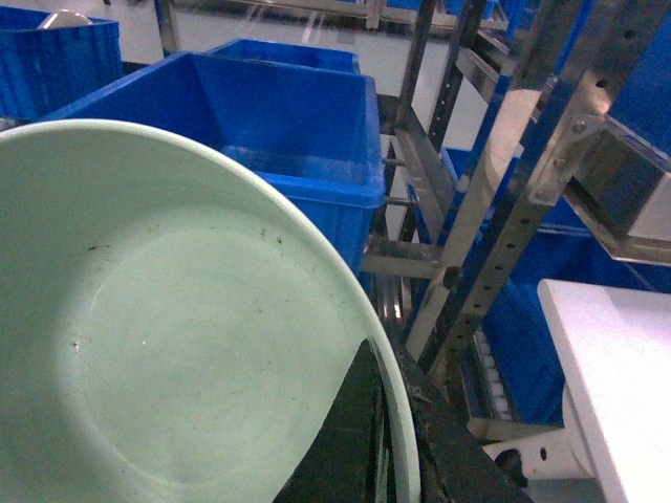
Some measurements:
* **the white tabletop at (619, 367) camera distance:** 45.2 centimetres
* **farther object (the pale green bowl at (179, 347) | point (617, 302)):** point (617, 302)
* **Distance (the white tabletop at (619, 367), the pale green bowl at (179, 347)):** 49.1 centimetres
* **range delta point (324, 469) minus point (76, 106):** -40.1 centimetres
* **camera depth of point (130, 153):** 7.8 centimetres
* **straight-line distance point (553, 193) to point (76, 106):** 59.7 centimetres
